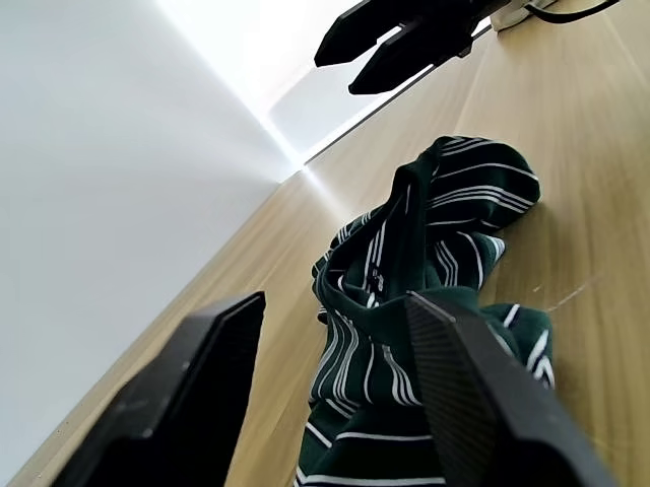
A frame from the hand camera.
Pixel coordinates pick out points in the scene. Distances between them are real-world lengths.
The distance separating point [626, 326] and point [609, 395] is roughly 31 mm.
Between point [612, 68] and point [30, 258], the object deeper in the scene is point [30, 258].
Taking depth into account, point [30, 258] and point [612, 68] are 865 mm apart.
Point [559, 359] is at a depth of 133 mm.
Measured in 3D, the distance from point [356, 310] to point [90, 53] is 906 mm.
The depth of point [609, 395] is 113 mm.
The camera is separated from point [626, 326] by 125 mm.
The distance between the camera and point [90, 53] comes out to 680 mm.
